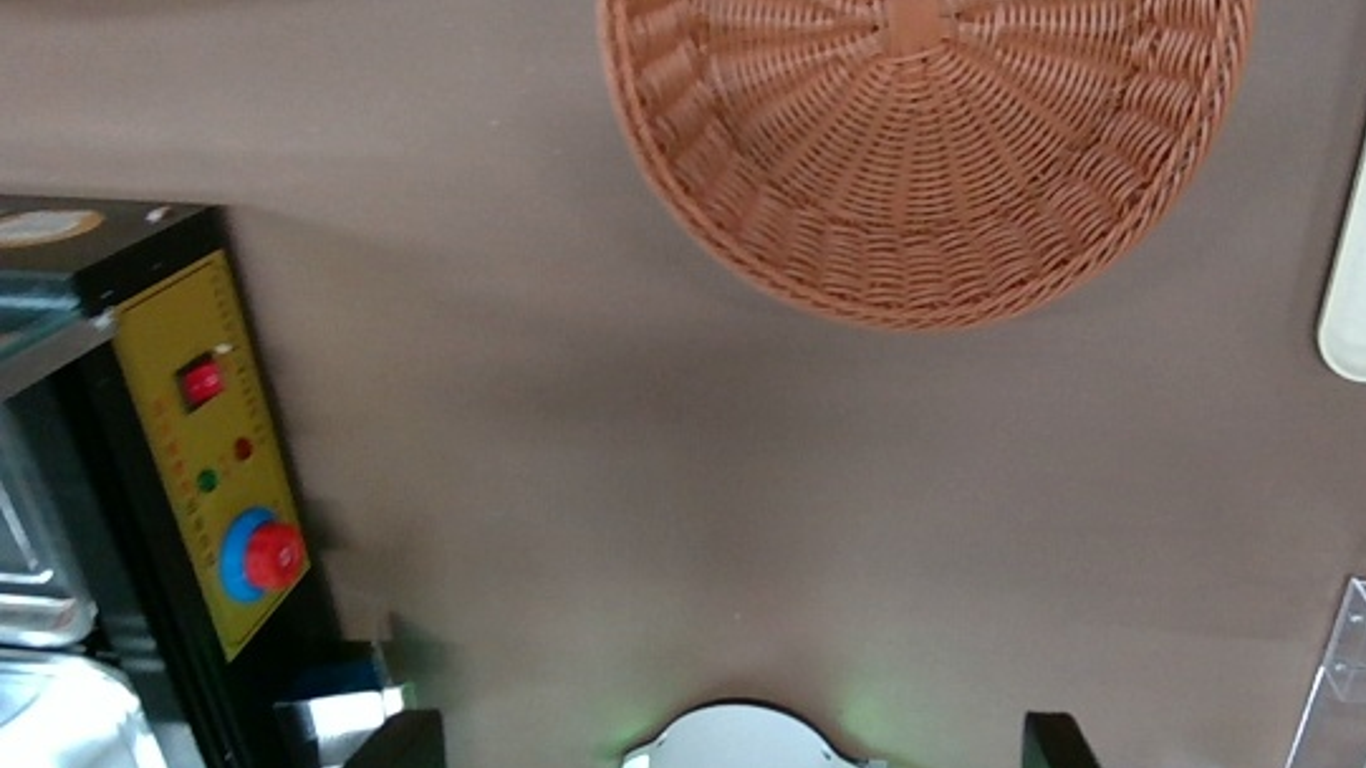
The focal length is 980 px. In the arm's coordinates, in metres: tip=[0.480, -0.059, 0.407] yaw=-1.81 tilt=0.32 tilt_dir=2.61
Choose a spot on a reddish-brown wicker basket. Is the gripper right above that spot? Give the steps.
Reddish-brown wicker basket: at (927, 34)
Spot straight below the gripper: (856, 168)
Offset right in the picture ≈ 0.034 m
Offset up in the picture ≈ 0.067 m
Picture right, in the arm's axes = (cos(yaw), sin(yaw)) = (cos(-1.81), sin(-1.81)) = (-0.237, -0.972)
Picture up, in the arm's axes = (-sin(yaw), cos(yaw)) = (0.972, -0.237)
Move = offset right × picture right + offset up × picture up = 0.034 × (-0.237, -0.972) + 0.067 × (0.972, -0.237) = (0.057, -0.049) m
Goal = tip + move = (0.480, -0.059) + (0.057, -0.049) = (0.537, -0.108) m
Distance to move = √(0.057² + (-0.049)²) = 0.075 m
Lined up (within 0.02 m)? 0.075 ≥ 0.02, so no
